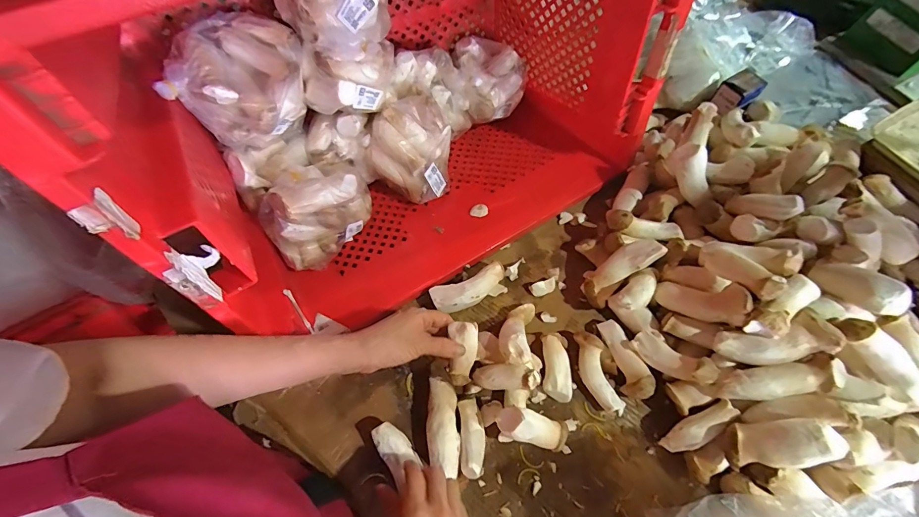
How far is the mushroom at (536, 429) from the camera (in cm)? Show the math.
Edge pixels: (495, 421), (567, 434)
Physical span ~ 8.5 cm
Span in the image = sqrt((567 - 495)**2 + (434 - 421)**2) = 73 px
Focal length ~ 390 px
Depth = focal length * physical span / span in the image = 390 * 8.5 / 73 = 45.4 cm
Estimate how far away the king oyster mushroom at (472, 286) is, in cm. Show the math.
Edge pixels: (433, 304), (504, 274)
Physical span ~ 11.1 cm
Span in the image = sqrt((504 - 433)**2 + (304 - 274)**2) = 77 px
Depth = focal length * physical span / span in the image = 390 * 11.1 / 77 = 56.2 cm
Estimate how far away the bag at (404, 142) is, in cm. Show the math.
Edge pixels: (414, 94), (413, 202)
Physical span ~ 17.1 cm
Span in the image = sqrt((414 - 413)**2 + (202 - 94)**2) = 108 px
Depth = focal length * physical span / span in the image = 390 * 17.1 / 108 = 61.8 cm
